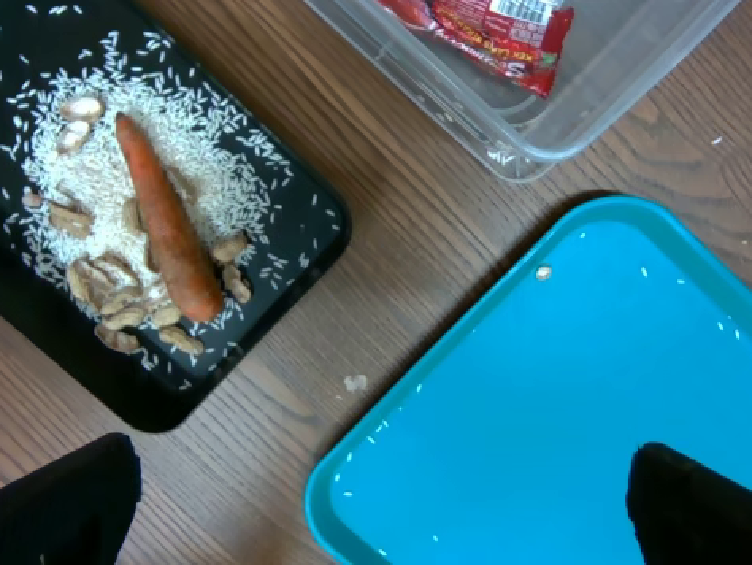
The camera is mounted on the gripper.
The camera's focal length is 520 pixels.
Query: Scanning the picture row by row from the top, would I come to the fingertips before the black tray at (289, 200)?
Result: No.
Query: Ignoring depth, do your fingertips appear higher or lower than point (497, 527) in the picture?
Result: In the picture, the fingertips appear higher than point (497, 527).
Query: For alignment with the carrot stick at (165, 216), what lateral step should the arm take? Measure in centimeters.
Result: Roughly 12.9 cm left.
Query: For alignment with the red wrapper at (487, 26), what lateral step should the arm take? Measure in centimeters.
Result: Roughly 5.4 cm right.
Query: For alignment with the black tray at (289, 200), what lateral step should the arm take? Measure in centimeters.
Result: Roughly 5.9 cm left.
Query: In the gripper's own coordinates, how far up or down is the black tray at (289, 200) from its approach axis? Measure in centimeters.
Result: You'd move 2.2 cm down.
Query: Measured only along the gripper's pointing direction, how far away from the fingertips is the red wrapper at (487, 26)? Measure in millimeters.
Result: 235 mm along the approach axis.
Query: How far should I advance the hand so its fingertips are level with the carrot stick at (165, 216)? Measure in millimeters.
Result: That'd be 215 mm.
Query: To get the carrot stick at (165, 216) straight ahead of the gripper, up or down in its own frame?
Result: You'd move down.
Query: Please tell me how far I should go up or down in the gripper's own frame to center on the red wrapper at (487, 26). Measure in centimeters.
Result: The gripper should go 7.4 cm up.
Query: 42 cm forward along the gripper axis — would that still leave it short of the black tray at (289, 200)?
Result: No
